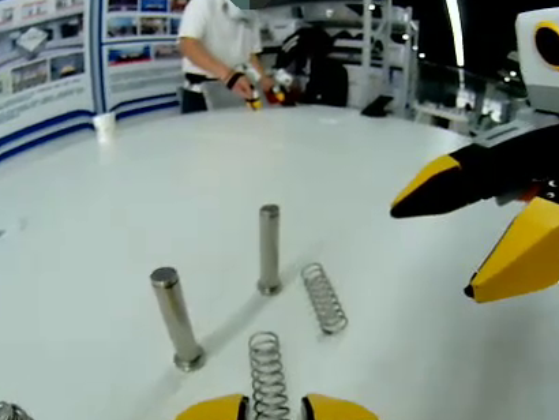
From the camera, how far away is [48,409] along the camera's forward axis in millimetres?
86

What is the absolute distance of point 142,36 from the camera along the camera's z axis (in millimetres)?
1831

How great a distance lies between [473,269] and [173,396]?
25.0 cm

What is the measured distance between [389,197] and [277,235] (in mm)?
227

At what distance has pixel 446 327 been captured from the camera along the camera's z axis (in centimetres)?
15.3

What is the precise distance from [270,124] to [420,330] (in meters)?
0.76

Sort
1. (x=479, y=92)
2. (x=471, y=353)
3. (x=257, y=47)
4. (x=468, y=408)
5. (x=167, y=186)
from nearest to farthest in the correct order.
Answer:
(x=468, y=408) < (x=471, y=353) < (x=167, y=186) < (x=257, y=47) < (x=479, y=92)

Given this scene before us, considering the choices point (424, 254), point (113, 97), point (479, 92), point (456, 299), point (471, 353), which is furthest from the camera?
point (479, 92)

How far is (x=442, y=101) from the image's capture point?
4142mm

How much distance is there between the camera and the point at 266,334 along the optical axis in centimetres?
15.1

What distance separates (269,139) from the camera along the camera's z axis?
62.4 centimetres

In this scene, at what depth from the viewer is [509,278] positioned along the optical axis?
6.9 centimetres

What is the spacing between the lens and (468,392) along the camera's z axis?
108 millimetres

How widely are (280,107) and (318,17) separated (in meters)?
2.73

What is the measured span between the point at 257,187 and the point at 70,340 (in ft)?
0.87

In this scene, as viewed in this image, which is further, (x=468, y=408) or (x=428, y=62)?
(x=428, y=62)

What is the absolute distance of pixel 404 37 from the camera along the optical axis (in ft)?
9.38

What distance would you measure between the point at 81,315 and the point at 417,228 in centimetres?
30.6

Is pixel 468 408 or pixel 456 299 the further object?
pixel 456 299

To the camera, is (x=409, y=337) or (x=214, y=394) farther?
(x=409, y=337)

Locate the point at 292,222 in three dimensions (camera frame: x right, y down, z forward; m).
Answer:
(0.012, 0.012, 0.271)

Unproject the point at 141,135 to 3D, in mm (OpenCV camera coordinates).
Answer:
(-400, -233, 768)

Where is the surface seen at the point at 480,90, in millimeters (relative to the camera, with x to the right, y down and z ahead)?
(3338, -2176, 3720)
